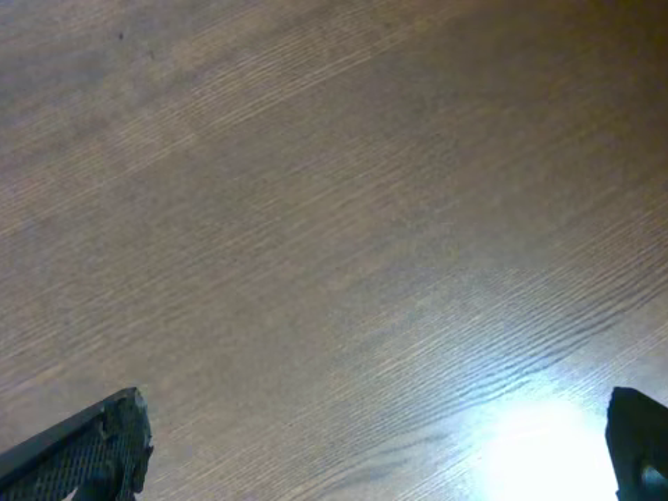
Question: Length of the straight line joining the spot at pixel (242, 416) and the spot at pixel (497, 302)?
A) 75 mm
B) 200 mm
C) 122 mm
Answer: B)

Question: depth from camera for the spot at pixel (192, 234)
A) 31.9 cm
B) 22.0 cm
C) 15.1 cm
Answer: A)

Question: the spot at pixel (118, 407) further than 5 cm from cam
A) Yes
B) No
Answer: A)

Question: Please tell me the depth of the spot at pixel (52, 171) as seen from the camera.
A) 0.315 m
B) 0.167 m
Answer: A)

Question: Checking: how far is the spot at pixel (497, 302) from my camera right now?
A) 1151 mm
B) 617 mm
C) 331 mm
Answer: C)

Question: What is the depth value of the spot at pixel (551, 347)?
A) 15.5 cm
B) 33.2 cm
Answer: B)

